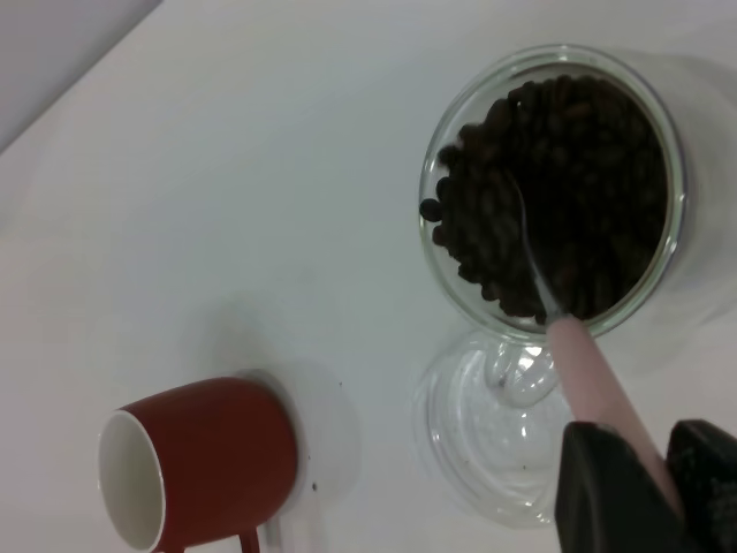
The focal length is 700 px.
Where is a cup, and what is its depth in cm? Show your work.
Location: (198, 457)
Endpoints: (98, 465), (296, 465)
Span in pixels = 296 − 98 = 198 px
Physical span ≈ 11.2 cm
Depth = focal length × physical span / span in pixels = 700 × 11.2 / 198 = 39.6 cm
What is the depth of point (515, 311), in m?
0.225
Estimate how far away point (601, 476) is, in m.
0.103
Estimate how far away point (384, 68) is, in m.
0.350
